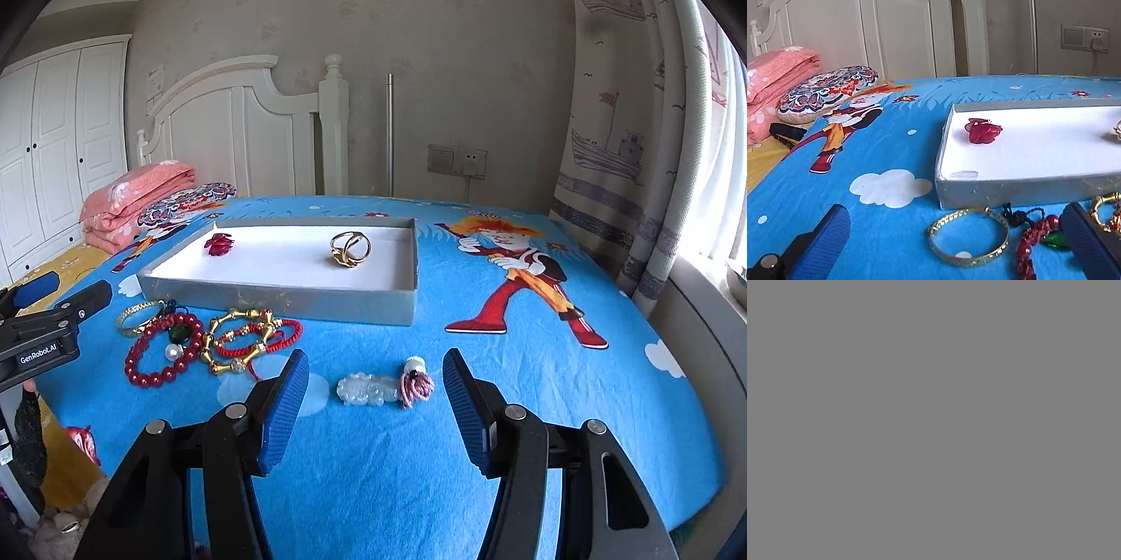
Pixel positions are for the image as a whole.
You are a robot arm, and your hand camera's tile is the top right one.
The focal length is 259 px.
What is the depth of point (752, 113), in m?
0.80
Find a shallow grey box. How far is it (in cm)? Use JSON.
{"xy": [1041, 188], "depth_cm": 20.4}
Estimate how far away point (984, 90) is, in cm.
49.3
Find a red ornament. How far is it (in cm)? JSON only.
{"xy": [982, 130], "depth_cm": 30.6}
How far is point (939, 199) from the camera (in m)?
0.22
